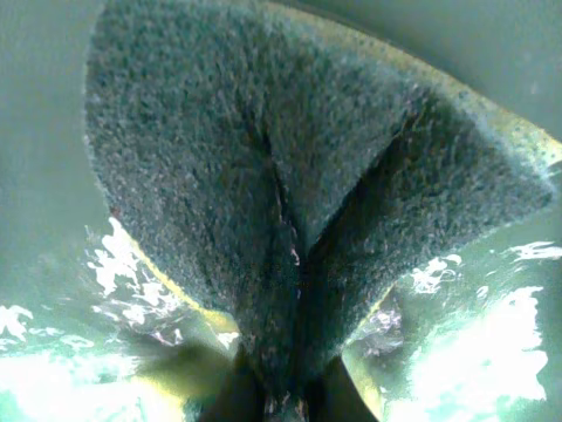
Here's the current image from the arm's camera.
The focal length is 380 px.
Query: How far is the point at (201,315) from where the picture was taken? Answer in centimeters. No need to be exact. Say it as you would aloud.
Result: Ten centimetres.
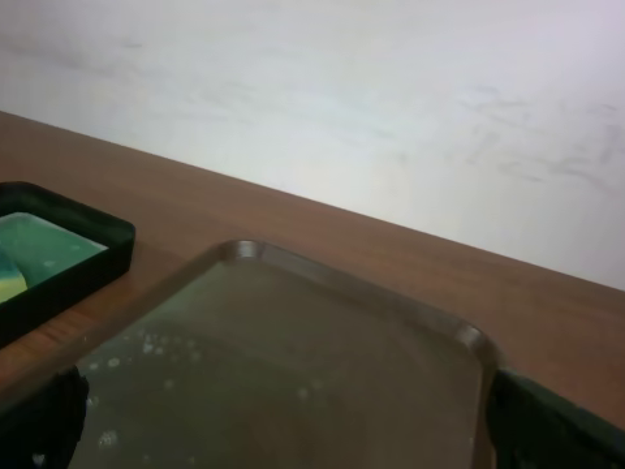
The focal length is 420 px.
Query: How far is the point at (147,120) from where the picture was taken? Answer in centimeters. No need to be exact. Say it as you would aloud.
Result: Seventy-one centimetres.
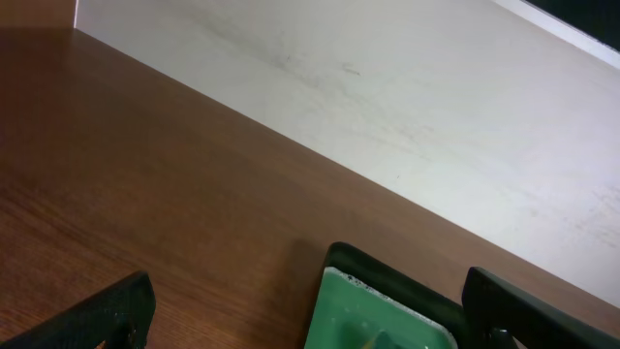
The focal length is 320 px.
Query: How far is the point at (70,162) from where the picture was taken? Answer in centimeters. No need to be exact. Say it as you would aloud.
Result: Thirty-three centimetres.
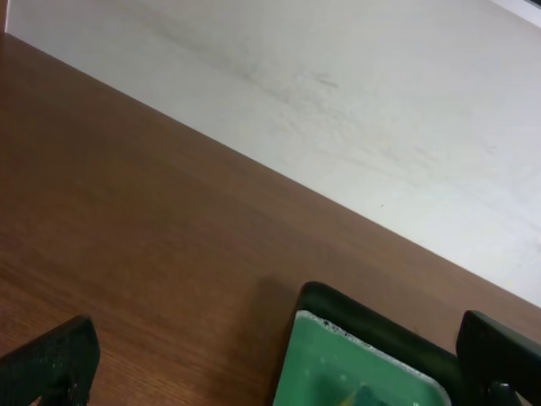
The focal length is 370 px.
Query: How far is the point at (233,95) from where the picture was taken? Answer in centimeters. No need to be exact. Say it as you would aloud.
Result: Sixty-one centimetres.
